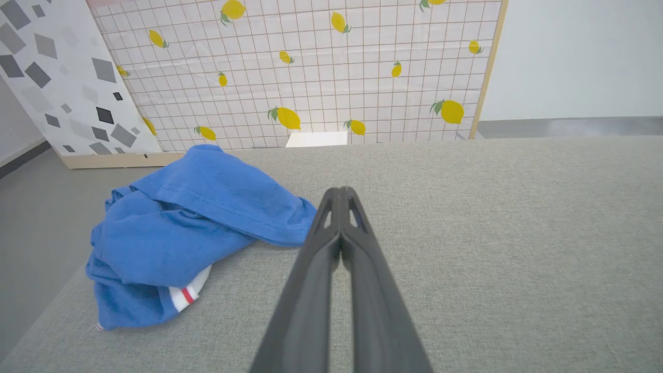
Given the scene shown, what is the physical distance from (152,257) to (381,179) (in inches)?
10.33

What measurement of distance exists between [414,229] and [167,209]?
25.0 cm

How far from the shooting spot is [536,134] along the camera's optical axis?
1097mm

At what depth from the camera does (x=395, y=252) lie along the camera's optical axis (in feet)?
0.802

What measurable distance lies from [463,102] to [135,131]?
1258 mm

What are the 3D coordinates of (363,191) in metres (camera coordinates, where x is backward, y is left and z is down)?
(-0.322, -0.042, 0.020)

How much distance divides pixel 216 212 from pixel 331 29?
710mm

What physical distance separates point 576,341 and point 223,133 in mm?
1056

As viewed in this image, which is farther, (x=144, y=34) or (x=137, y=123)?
(x=137, y=123)

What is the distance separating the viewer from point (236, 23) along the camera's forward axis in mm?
754

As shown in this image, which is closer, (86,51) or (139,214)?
(139,214)

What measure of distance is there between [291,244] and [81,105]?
3.990ft

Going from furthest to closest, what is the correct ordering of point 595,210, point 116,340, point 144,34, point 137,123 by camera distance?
point 137,123 → point 144,34 → point 595,210 → point 116,340

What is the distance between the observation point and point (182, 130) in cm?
99.2

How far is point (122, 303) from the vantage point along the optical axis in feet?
0.663

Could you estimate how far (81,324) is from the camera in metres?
0.221

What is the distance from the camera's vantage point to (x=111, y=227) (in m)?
0.199

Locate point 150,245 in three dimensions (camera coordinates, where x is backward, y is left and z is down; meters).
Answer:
(-0.199, 0.145, 0.056)

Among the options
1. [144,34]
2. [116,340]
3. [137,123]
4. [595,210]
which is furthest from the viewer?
[137,123]

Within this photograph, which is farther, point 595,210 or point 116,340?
point 595,210

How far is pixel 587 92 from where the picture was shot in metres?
0.974

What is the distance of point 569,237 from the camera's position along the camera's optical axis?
24.0cm

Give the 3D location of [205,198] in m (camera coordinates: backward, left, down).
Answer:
(-0.235, 0.118, 0.021)
